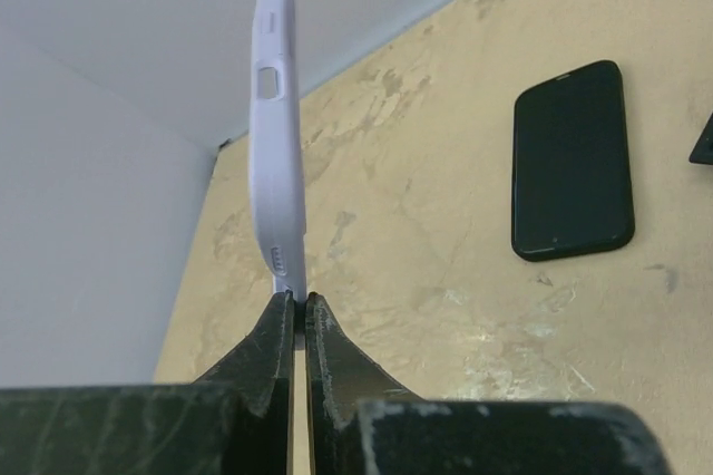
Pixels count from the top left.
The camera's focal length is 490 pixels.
The physical width of the black phone at 573,206 comes out to 75 mm.
Seen from the camera, the black phone at 573,206 lies at a depth of 320 mm.
